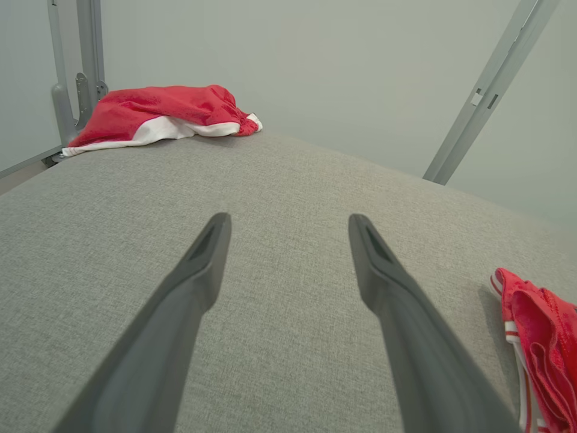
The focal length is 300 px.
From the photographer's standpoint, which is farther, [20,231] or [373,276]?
[20,231]

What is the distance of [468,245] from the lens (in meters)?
0.353

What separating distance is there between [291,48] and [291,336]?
64.1 cm

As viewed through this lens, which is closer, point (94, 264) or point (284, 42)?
point (94, 264)

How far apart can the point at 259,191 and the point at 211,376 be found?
0.190 m

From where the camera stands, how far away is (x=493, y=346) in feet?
0.808

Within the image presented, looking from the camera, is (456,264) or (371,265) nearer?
(371,265)

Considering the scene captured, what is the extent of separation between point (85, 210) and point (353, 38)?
621 millimetres

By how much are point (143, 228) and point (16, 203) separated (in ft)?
0.375

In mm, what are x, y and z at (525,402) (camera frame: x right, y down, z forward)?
(167, 131, 206)

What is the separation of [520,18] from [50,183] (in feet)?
2.734

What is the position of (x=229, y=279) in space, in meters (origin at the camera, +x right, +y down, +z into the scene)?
(-0.045, 0.048, 0.226)

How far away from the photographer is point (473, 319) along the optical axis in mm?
264

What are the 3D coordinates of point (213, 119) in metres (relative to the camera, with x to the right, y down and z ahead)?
(-0.095, -0.124, 0.366)

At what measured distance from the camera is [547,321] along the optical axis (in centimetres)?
22.3

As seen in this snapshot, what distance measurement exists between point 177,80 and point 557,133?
36.14 inches

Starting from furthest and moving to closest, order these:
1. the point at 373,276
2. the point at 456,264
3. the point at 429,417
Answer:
1. the point at 456,264
2. the point at 373,276
3. the point at 429,417

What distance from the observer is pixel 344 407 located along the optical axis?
18.4cm

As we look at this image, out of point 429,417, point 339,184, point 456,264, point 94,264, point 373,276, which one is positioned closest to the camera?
point 429,417

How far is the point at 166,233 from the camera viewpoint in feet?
0.802

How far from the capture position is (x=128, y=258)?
21.8 centimetres

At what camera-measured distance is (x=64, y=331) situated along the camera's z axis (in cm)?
17.3

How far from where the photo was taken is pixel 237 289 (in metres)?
0.221
